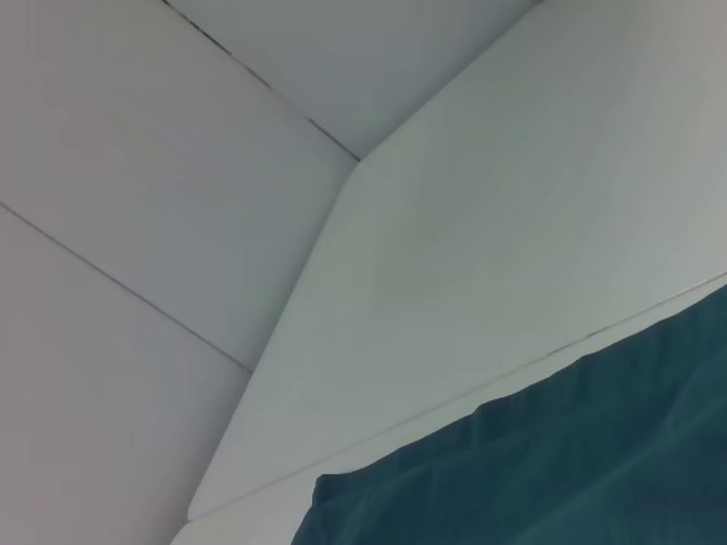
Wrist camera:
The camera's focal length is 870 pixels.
The shirt near (x=614, y=518) appears at a camera distance of 39.5 cm.
Between the surface at (x=554, y=220) and the surface at (x=5, y=508), the lens is nearest to the surface at (x=554, y=220).
Between the surface at (x=279, y=236) and the surface at (x=409, y=443), the greater distance from the camera belongs to the surface at (x=279, y=236).
The distance between the lens and the surface at (x=363, y=18) is 115.1 cm.
The camera depth at the surface at (x=707, y=334) is 42.1 cm.
